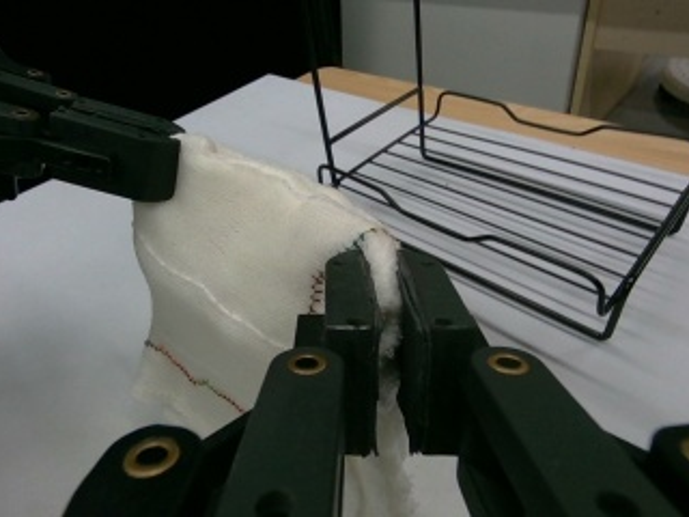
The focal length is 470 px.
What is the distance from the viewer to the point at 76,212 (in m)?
0.43

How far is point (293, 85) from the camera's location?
0.59 m

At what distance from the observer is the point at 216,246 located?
6.22 inches

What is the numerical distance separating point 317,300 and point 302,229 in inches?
0.78

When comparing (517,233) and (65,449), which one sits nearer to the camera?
(65,449)

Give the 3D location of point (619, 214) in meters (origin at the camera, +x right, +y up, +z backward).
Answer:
(0.188, 0.030, -0.321)

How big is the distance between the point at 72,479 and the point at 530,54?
1517mm

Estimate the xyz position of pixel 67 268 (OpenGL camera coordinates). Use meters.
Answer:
(-0.216, -0.008, -0.362)

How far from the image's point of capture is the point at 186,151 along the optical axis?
161mm

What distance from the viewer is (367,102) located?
0.52 meters

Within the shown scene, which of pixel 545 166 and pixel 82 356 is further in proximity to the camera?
pixel 545 166

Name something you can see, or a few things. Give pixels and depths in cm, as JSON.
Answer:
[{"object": "cloth", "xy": [240, 253], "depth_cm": 15.0}]

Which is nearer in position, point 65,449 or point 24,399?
point 65,449

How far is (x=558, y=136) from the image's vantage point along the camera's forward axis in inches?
17.64

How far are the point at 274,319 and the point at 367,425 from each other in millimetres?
70

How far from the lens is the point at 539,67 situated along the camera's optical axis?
54.54 inches

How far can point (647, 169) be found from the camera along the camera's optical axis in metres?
0.35

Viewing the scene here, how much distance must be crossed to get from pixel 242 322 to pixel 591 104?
1.61 metres
